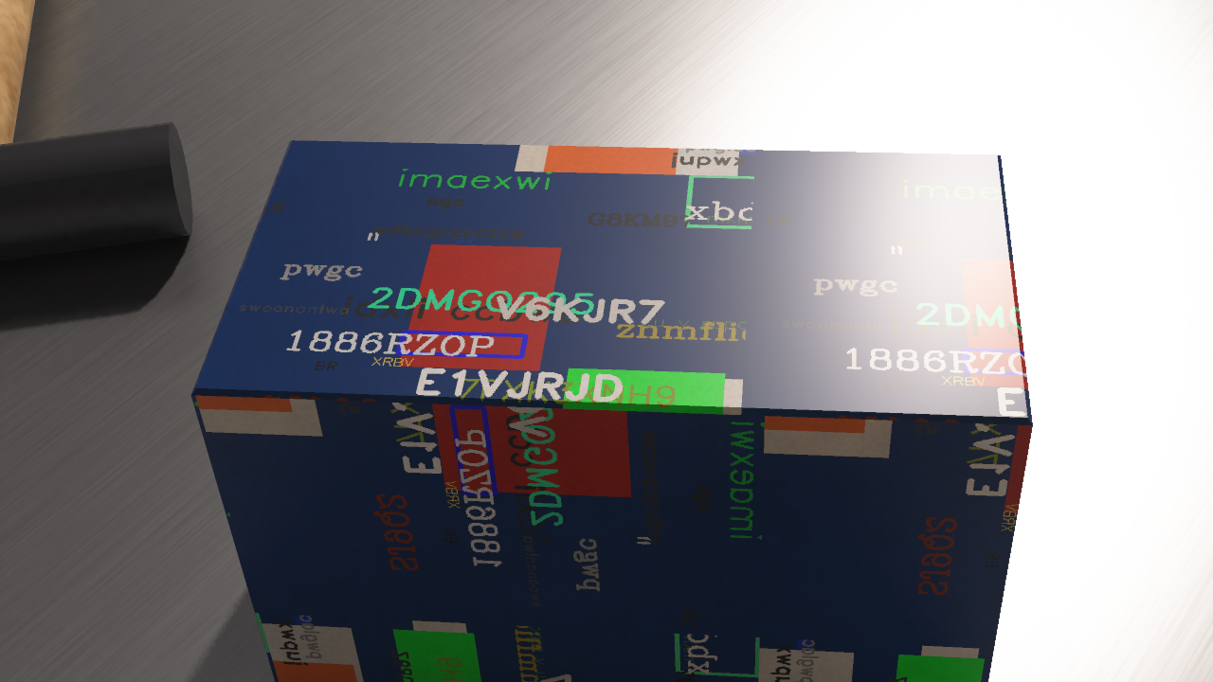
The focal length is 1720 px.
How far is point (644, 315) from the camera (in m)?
0.272
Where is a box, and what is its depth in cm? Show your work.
Position in the image: (623, 414)
Opposite edges: (195, 411), (1030, 411)
Size in the image = 1030 - 195 = 835 px
Actual size: about 12.7 cm
Depth = focal length * actual size / size in the image = 1720 * 12.7 / 835 = 26.2 cm
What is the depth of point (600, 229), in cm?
28.8
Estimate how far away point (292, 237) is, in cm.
29.1
